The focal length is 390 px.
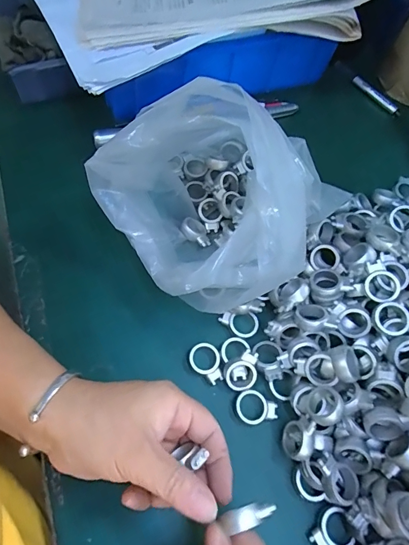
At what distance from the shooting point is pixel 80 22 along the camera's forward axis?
0.35 m

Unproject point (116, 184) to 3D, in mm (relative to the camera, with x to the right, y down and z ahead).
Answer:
(-70, -71, 302)

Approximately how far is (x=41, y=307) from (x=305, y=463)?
0.25 meters

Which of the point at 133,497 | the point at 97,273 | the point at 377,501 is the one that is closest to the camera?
the point at 133,497

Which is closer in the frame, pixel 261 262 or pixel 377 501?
pixel 261 262

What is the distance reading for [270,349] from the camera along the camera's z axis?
343 mm

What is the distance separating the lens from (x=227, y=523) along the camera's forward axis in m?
0.24

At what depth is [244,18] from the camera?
0.35 meters

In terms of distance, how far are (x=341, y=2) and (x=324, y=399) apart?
0.35 meters

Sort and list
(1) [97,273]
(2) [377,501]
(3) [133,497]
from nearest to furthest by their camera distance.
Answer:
(3) [133,497], (2) [377,501], (1) [97,273]

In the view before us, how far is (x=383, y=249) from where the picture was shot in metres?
0.34

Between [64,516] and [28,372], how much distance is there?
0.12 m

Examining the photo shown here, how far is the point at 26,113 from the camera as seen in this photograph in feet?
1.36

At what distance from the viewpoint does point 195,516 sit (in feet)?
0.75

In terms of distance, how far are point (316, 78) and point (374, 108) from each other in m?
0.08

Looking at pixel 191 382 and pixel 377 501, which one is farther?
pixel 191 382

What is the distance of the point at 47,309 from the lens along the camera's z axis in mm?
344

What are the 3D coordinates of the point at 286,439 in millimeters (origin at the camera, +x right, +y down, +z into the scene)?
(62, 126, 316)

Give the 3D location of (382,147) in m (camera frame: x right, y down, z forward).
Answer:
(0.222, -0.158, 0.490)

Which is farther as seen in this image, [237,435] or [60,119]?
[60,119]

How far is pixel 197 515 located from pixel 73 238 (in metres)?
0.26

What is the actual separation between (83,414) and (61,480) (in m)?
0.10

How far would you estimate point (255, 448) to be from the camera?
32.5cm
